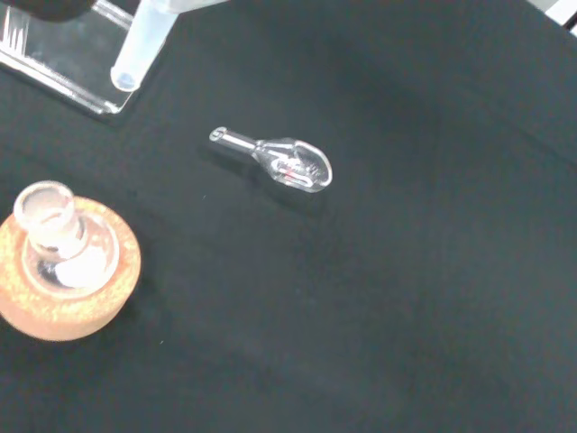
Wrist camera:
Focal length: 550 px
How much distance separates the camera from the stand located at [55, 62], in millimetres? I'd estimate 406 millimetres.
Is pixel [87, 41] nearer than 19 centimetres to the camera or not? No
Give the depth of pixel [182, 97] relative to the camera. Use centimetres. 45.1 centimetres, roughly.
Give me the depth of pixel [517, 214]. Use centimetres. I'd say 60.7 centimetres.
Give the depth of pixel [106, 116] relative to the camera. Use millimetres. 407 millimetres.
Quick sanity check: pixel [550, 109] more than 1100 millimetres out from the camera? No
